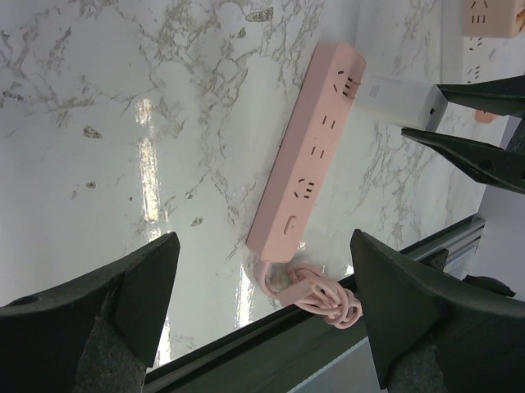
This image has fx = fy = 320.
Right or left: which way would the white plastic power strip at (471, 59) need to move to be horizontally centred in the frame?
Left

To get the pink power strip at (336, 70) over to the white plastic power strip at (471, 59), would it have to move closer to the camera or farther from the camera?
Farther

Using the pink power strip at (336, 70) as the anchor, say whether the white plastic power strip at (471, 59) is right or left of it in the image.
Right

